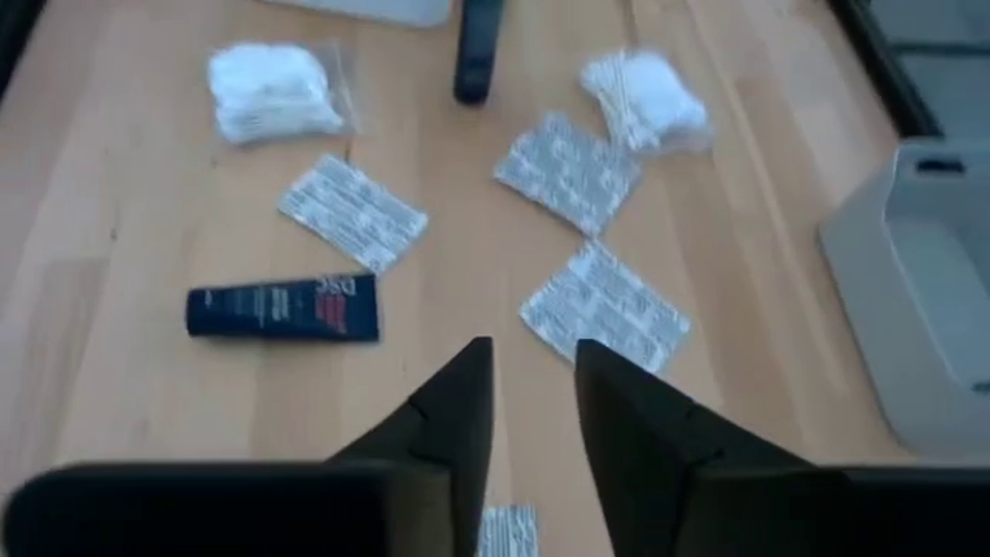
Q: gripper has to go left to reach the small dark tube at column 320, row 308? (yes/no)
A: Yes
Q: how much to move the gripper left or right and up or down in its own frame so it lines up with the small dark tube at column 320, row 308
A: Left: 0.111 m, then down: 0.065 m
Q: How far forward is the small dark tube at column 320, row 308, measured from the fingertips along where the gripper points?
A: Approx. 0.174 m
